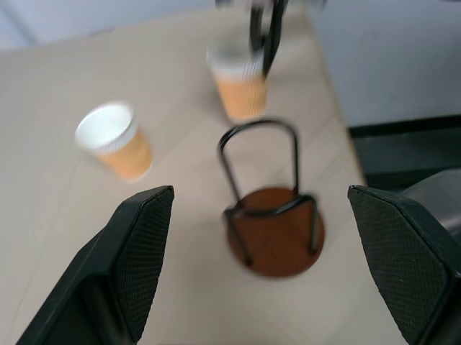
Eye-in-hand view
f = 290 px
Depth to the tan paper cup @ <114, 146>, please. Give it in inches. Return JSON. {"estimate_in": 13.1}
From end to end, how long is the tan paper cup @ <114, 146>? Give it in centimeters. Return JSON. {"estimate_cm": 10.1}
